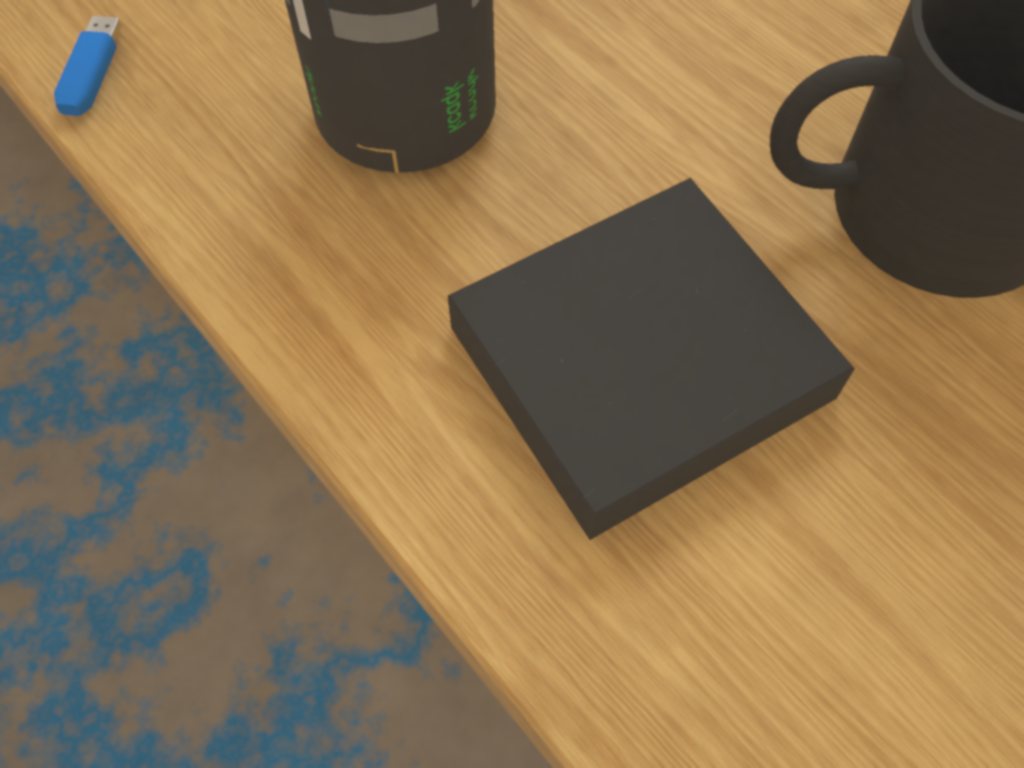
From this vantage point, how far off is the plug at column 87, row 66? 0.423 meters
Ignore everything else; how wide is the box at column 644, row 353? 0.106 meters
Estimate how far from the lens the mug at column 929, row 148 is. 0.330 meters
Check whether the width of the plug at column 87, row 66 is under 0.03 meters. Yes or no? Yes
